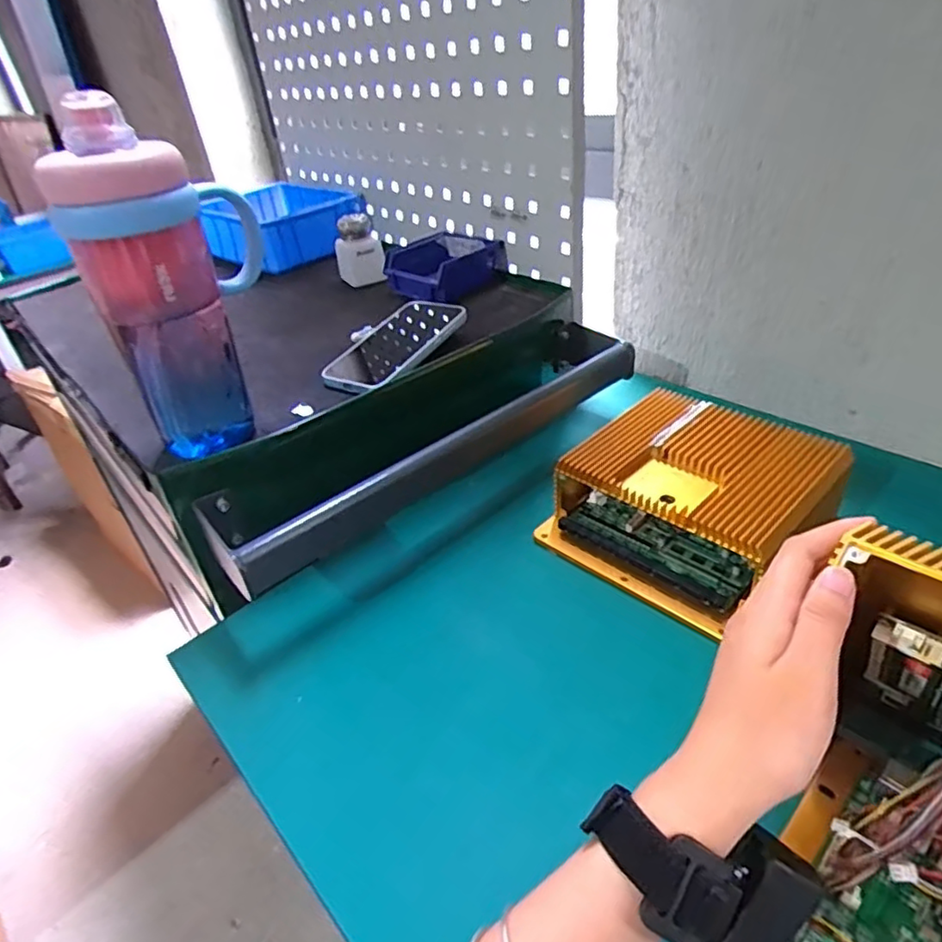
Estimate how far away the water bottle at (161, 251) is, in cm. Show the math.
Endpoints: (74, 90), (252, 438)
Real span: about 28.3 cm
Span in the image = sqrt((252 - 74)^2 + (438 - 90)^2) = 391 px
Focal length: about 620 px
Depth = focal length * real span / span in the image = 620 * 28.3 / 391 = 44.9 cm
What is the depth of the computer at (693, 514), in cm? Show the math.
Endpoints: (560, 457), (766, 568)
Real span: about 19.8 cm
Span in the image = sqrt((766 - 560)^2 + (568 - 457)^2) = 234 px
Depth = focal length * real span / span in the image = 620 * 19.8 / 234 = 52.5 cm
